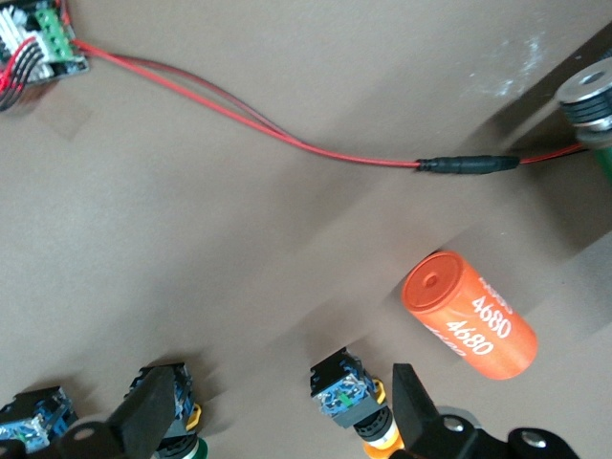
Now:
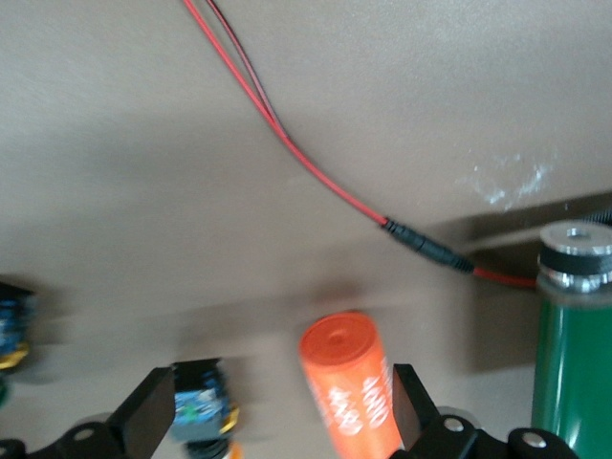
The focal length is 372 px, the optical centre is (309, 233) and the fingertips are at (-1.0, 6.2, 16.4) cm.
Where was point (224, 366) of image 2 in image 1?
[352, 351]
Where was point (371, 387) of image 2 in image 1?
[482, 306]
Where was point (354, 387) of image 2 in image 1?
[466, 314]
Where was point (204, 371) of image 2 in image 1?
[338, 361]
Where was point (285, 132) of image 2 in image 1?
[297, 139]
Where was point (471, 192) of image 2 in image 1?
[481, 96]
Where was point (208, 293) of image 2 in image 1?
[309, 298]
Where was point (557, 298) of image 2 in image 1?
[605, 142]
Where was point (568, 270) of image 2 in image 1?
[601, 111]
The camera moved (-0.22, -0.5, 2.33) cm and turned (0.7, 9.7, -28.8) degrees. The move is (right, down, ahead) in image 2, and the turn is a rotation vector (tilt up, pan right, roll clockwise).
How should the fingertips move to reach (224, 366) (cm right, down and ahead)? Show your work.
Same point in image 1: (352, 351)
Lens distortion: small
Without the rotation = (352, 351) rotated by (-0.7, -9.7, 28.8) degrees = (227, 347)
Disparity in y = 347 - 366 = -19 px
Pixels from centre = 347 - 233 = 114 px
Depth = (focal length × move down - pixels from centre × move ahead) / disparity = (372 × (-0.5) - 114 × 2.33) / (-19) = (-186 - 265.62) / (-19) = -451.62 / (-19) = 23.8 cm
Right of the camera = (x - centre x) × depth / focal length = (224 - 309) × 23.8 / 372 = -5.4 cm
Down from the camera = (y - centre y) × depth / focal length = (366 - 233) × 23.8 / 372 = 8.5 cm
Offset = (right, down, depth) - fingertips = (-5.4, 8.5, 23.8) - (-1.0, 6.2, 16.4) = (-4.4, 2.3, 7.4) cm
Between the fingers? no
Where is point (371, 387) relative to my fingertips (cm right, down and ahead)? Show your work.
Same point in image 1: (482, 306)
Lens distortion: small
Without the rotation = (482, 306) rotated by (-0.7, -9.7, 28.8) degrees = (360, 363)
Disparity in y = 363 - 387 = -24 px
Pixels from centre = 363 - 233 = 130 px
Depth = (focal length × move down - pixels from centre × move ahead) / disparity = (372 × (-0.5) - 130 × 2.33) / (-24) = (-186 - 302.9) / (-24) = -488.9 / (-24) = 20.4 cm
Right of the camera = (x - centre x) × depth / focal length = (371 - 309) × 20.4 / 372 = 3.4 cm
Down from the camera = (y - centre y) × depth / focal length = (387 - 233) × 20.4 / 372 = 8.4 cm
Offset = (right, down, depth) - fingertips = (3.4, 8.4, 20.4) - (-1.0, 6.2, 16.4) = (4.4, 2.2, 4.0) cm
Between the fingers? no
